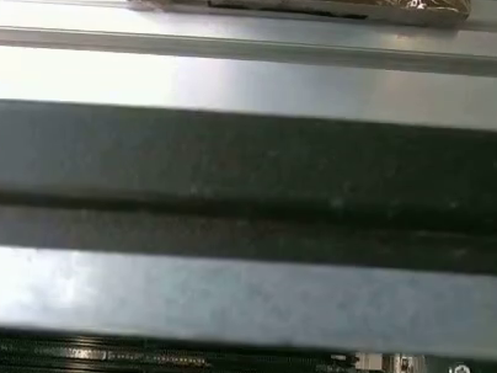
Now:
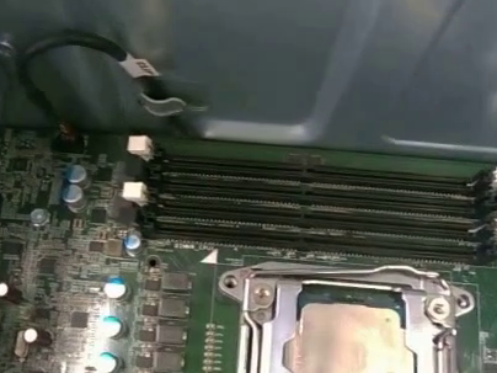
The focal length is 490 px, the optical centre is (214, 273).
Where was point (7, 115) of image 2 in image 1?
out of view
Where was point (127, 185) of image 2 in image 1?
out of view
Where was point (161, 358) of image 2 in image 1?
out of view
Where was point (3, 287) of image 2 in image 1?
out of view
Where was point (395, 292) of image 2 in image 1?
out of view
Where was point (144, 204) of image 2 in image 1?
out of view
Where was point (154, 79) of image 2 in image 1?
out of view
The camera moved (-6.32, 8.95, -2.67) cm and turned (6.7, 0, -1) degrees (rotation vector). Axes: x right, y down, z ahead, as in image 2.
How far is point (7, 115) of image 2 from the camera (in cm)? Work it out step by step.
Same point in image 1: out of view, so can't triangulate
Estimated depth ≈ 20.4 cm
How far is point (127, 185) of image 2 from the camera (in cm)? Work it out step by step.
Same point in image 1: out of view, so can't triangulate
Estimated depth ≈ 18.7 cm
